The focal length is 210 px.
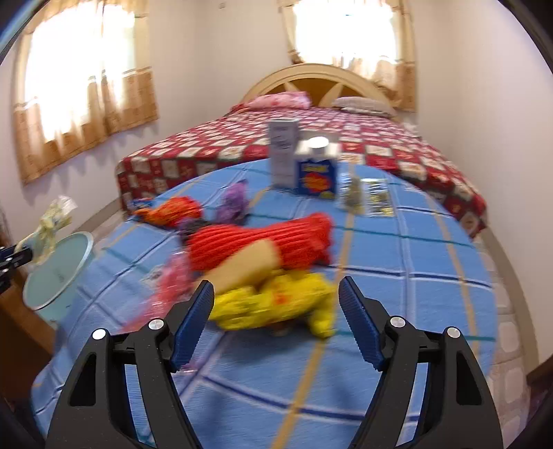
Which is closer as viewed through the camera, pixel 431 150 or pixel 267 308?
pixel 267 308

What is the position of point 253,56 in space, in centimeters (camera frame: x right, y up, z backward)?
(-24.5, 212.5, -203.1)

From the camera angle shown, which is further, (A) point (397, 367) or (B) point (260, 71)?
(B) point (260, 71)

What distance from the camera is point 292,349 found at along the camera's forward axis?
0.504 ft

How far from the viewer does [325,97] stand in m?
2.06

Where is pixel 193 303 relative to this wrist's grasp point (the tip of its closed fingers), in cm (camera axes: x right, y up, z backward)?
(-3.7, 0.2, 4.2)

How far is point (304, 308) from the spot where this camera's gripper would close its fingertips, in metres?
0.04

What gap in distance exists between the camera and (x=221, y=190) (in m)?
0.39

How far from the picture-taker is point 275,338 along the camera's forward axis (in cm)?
16.3

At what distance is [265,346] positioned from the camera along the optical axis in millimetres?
157

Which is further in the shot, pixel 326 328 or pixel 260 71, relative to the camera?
pixel 260 71

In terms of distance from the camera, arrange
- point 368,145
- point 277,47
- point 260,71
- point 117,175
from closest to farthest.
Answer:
point 368,145 < point 117,175 < point 277,47 < point 260,71

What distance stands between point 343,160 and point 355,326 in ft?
1.78

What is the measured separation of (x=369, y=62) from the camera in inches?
65.85

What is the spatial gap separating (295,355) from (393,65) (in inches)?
106.35

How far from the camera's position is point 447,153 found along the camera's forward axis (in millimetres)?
1810

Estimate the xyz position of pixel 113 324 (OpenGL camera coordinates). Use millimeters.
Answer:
(-166, -101, -156)

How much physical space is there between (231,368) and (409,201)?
365 millimetres

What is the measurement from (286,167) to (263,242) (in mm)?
250

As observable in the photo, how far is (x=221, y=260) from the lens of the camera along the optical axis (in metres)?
0.18

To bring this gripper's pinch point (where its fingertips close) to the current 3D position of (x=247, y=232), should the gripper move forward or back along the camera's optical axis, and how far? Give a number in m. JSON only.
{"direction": "forward", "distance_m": 0.055}

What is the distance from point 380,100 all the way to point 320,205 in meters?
2.31

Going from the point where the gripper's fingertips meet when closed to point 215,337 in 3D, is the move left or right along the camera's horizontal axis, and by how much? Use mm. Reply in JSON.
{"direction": "left", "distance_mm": 52}

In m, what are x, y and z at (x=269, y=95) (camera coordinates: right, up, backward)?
(-0.043, 1.373, -1.939)

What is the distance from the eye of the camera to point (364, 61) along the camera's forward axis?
1.69 meters

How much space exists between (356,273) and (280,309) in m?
0.11

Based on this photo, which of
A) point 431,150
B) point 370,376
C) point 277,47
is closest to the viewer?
point 370,376
